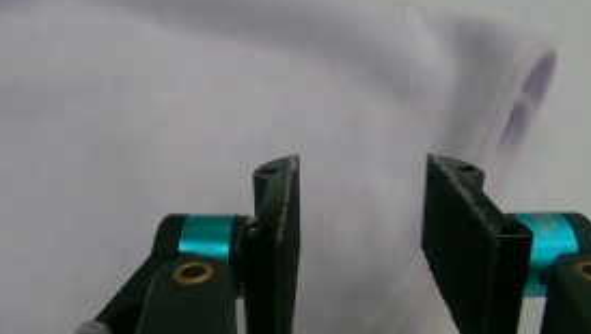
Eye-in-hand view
pixel (441, 255) depth estimate (metres): 0.093
pixel (74, 110) depth estimate (metres): 0.198
pixel (42, 186) depth estimate (metres): 0.175
pixel (413, 251) depth estimate (metres): 0.149
pixel (169, 59) depth estimate (metres): 0.215
pixel (529, 167) depth estimate (metres): 0.166
range to pixel (210, 147) (metres): 0.181
